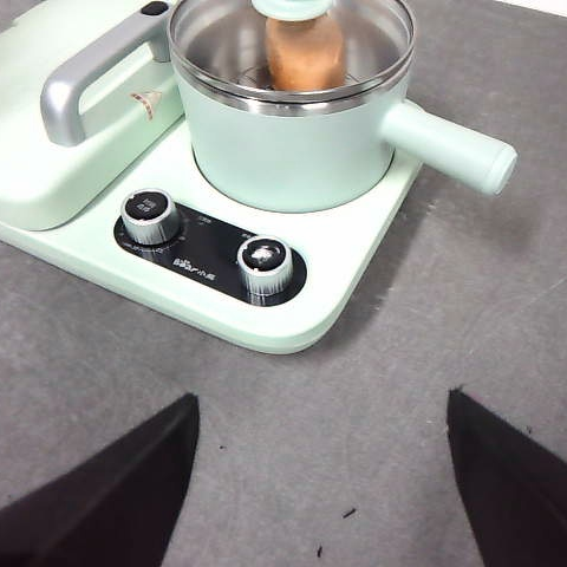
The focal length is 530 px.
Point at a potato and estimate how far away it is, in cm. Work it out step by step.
Position in the image: (302, 51)
Edges: (269, 56), (344, 51)
Span in pixels = sqrt((344 - 269)^2 + (56 - 51)^2) = 75 px
Real span: about 4.9 cm
Depth = focal length * real span / span in pixels = 530 * 4.9 / 75 = 34.6 cm
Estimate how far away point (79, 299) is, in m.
0.385
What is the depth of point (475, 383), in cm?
35.4
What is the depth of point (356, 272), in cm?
34.0
